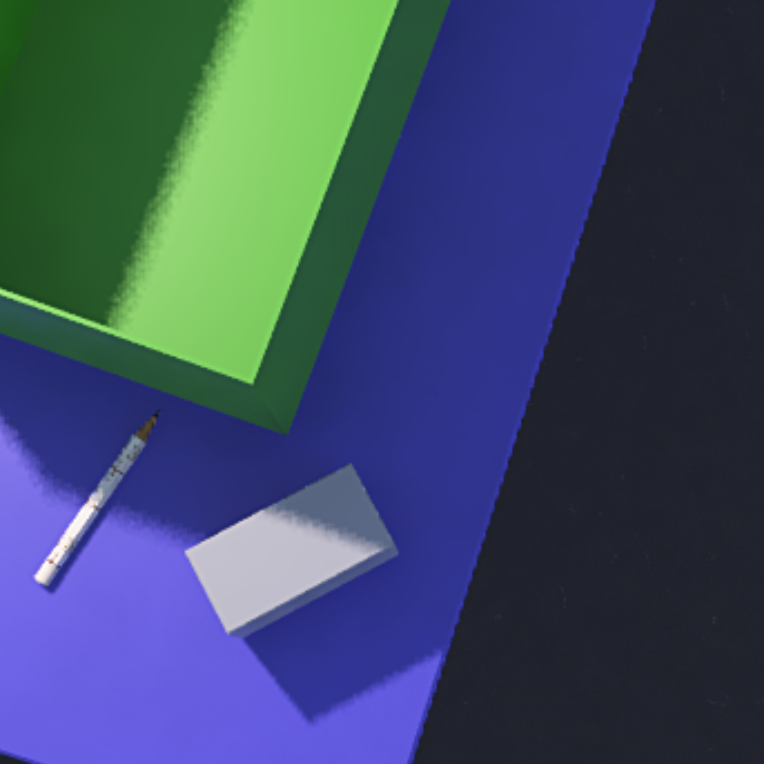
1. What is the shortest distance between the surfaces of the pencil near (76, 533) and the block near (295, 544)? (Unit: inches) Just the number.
2.2
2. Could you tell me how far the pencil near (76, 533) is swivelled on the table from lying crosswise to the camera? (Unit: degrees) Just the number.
56
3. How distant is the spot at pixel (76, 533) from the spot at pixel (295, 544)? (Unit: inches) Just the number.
4.8
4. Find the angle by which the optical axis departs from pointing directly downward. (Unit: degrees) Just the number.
10
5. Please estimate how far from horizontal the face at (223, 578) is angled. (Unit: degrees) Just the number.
0
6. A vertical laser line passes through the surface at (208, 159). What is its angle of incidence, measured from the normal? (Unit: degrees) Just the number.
0
